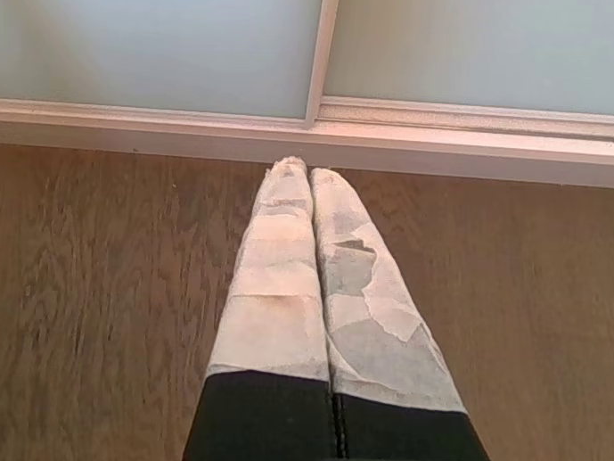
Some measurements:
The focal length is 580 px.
**Of point (x=587, y=30) and point (x=75, y=226), which is a longer way from the camera?**
Point (x=75, y=226).

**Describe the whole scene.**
Two tapered gripper fingers, wrapped in worn, pale tape and black at the base, point forward over a brown wood-grain surface. Beyond them are pale, frosted-looking panels with light-coloured frames and a rail along the bottom.

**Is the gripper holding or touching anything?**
The gripper doesn't appear to be holding anything, as its two fingers are together with no object visible between them.

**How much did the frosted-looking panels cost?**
The photo can't tell us that.

